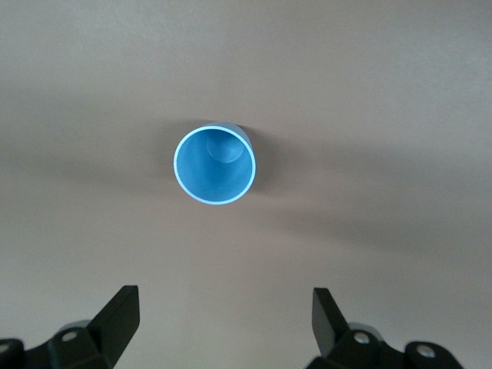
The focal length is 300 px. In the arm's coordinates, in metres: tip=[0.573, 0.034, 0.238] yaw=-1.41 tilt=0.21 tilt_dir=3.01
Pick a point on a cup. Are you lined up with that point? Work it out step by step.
Cup: pixel (214, 163)
Where the gripper would land: (248, 173)
Offset right in the image: about -0.044 m
Offset up in the image: about 0.016 m
Image right, in the arm's axes = (cos(yaw), sin(yaw)) = (cos(-1.41), sin(-1.41)) = (0.160, -0.987)
Image up, in the arm's axes = (-sin(yaw), cos(yaw)) = (0.987, 0.160)
Move = offset right * image right + offset up * image up = -0.044 * (0.160, -0.987) + 0.016 * (0.987, 0.160) = (0.009, 0.046) m
New position = tip + move = (0.573, 0.034) + (0.009, 0.046) = (0.582, 0.080) m
Length of the move = sqrt(0.009^2 + 0.046^2) = 0.047 m
Lined up (within 0.02 m)? 0.047 >= 0.02, so no
